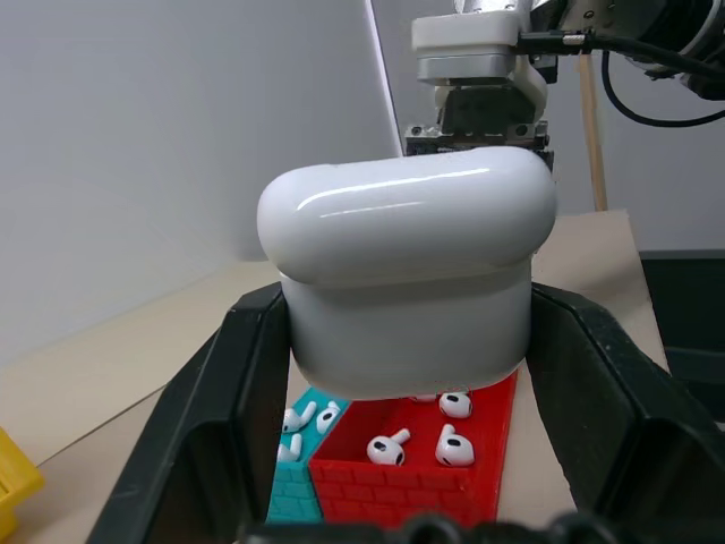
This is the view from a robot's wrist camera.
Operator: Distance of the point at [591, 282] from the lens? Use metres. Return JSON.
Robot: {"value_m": 0.396}
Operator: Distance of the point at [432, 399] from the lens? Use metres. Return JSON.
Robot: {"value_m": 0.269}
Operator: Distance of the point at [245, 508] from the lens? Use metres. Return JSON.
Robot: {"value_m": 0.068}
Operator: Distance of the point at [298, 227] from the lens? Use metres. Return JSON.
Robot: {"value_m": 0.074}
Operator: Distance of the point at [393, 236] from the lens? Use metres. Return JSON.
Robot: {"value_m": 0.074}
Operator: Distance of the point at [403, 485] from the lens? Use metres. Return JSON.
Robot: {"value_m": 0.172}
